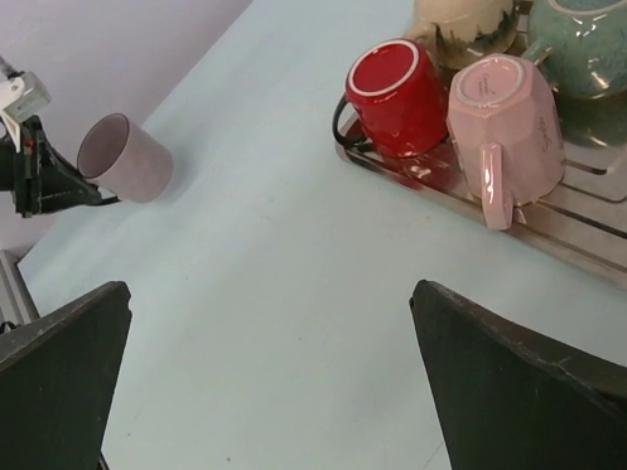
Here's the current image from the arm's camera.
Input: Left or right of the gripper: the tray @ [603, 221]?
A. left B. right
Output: B
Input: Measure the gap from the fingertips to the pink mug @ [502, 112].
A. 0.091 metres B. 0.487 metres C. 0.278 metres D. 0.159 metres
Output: C
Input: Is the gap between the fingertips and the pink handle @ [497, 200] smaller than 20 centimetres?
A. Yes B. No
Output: B
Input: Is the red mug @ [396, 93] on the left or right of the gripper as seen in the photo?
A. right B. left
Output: A
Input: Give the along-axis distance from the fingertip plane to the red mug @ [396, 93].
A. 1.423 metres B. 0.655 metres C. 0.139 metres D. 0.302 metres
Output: D
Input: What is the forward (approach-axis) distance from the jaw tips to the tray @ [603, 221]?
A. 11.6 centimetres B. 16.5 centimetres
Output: B
